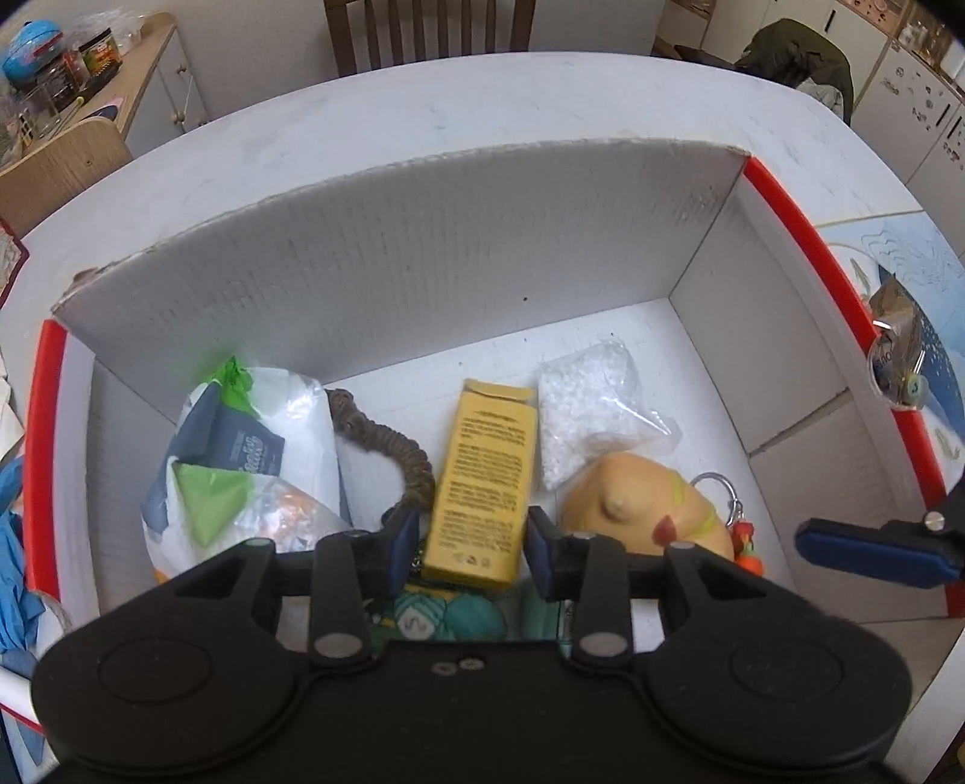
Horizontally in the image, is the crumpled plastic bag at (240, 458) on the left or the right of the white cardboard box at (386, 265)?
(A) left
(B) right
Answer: A
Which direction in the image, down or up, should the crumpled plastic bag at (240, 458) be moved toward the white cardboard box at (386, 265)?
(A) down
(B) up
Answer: B
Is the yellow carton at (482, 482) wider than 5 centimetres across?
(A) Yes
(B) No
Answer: B
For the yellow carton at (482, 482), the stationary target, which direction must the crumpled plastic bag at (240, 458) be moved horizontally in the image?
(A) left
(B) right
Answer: B
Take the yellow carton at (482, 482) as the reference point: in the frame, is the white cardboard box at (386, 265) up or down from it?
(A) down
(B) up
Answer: B
